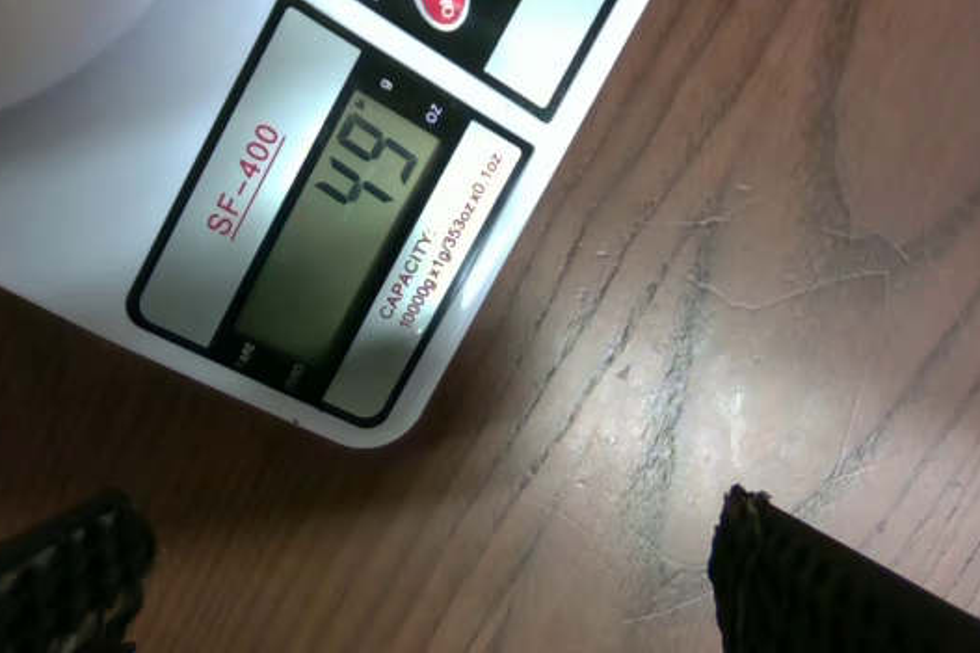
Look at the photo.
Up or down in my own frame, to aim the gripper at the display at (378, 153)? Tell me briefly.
The gripper should go up.
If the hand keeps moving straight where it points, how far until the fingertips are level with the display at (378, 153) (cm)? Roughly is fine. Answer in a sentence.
The remaining forward travel before the fingers are even with the display at (378, 153) is 5 cm.
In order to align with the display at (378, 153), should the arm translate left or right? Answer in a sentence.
In the photo, the display at (378, 153) is found to the left of the gripper.
